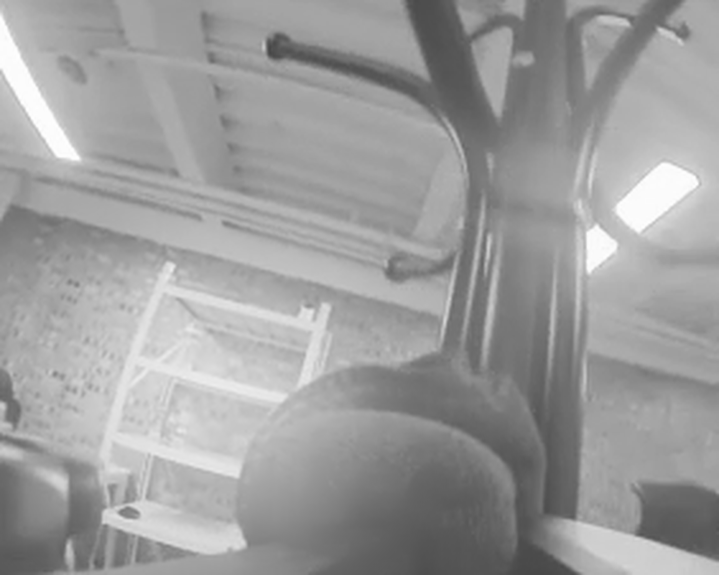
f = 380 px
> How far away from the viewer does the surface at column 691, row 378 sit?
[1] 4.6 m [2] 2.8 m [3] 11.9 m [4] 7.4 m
[2]
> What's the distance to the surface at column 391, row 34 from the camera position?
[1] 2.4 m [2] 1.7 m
[2]
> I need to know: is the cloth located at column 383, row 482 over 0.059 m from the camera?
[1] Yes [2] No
[1]
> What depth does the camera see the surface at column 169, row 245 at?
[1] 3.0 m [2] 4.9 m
[1]
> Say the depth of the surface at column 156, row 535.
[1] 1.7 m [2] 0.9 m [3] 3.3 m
[1]
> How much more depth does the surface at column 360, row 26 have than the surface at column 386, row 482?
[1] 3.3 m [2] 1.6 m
[2]
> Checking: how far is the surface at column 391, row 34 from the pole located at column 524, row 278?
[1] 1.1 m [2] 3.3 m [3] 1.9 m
[3]
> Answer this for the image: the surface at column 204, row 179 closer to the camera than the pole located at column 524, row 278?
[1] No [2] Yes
[1]
